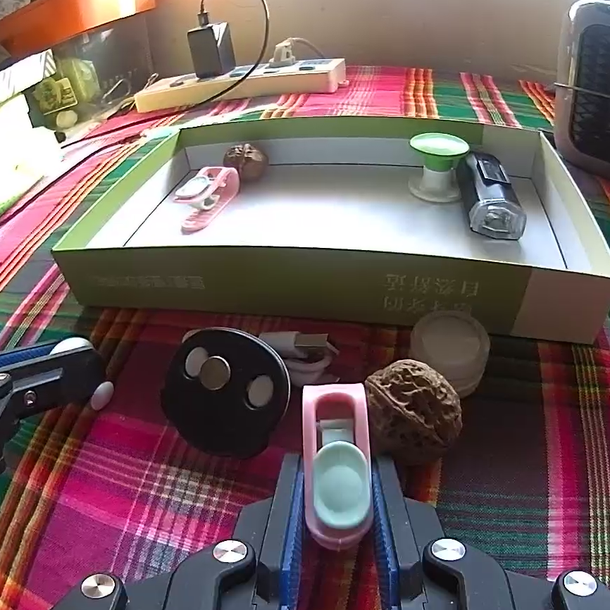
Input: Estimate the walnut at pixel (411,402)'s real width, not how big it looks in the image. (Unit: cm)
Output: 2.6
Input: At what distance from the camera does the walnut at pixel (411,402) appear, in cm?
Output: 11.9
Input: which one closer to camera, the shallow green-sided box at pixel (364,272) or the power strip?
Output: shallow green-sided box
